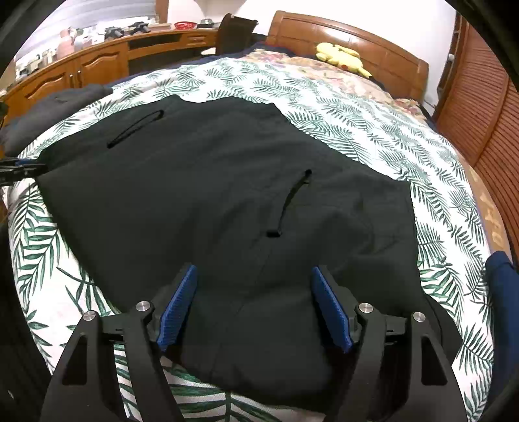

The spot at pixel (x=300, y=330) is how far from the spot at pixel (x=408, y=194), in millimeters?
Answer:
244 millimeters
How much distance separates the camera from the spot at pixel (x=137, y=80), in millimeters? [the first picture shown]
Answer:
516 millimeters
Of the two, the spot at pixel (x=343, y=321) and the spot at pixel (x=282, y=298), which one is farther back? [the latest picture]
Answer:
The spot at pixel (x=282, y=298)
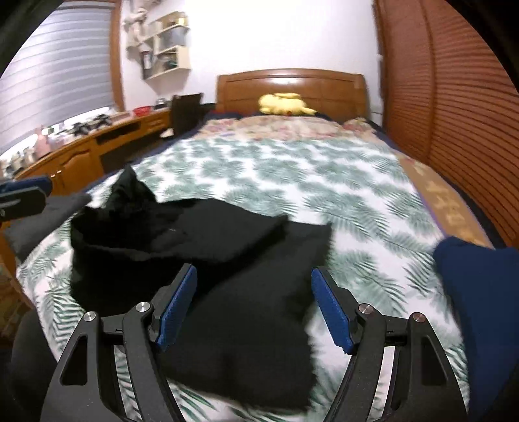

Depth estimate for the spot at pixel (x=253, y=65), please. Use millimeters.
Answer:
1565 millimeters
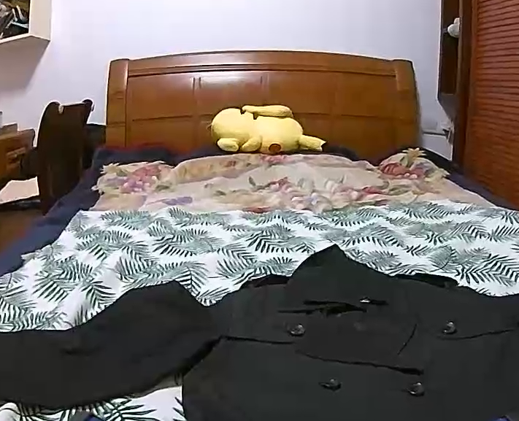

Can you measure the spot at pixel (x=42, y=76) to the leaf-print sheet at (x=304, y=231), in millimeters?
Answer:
1716 millimeters
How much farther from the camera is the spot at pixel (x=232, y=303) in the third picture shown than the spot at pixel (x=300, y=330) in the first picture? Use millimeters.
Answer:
555 millimeters
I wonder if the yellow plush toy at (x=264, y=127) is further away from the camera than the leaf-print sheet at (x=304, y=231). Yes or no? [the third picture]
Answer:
Yes
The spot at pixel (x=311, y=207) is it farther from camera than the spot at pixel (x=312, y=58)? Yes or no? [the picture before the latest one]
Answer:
No
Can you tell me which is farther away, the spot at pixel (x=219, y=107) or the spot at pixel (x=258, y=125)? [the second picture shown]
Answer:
The spot at pixel (x=219, y=107)
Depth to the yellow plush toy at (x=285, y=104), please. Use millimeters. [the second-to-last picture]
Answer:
1459 millimeters
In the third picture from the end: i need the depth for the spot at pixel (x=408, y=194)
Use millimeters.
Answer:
217 millimeters
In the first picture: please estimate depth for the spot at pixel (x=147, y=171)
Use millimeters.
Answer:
150 millimeters
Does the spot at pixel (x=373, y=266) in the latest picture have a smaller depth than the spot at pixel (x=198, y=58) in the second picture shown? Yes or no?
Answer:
Yes
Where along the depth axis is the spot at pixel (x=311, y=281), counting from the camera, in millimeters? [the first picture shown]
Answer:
113 millimeters
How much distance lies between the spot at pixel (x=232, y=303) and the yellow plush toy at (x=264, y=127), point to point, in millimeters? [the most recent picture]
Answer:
1296 millimeters
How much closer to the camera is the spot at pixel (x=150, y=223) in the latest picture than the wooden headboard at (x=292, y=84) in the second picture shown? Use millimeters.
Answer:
438 millimeters
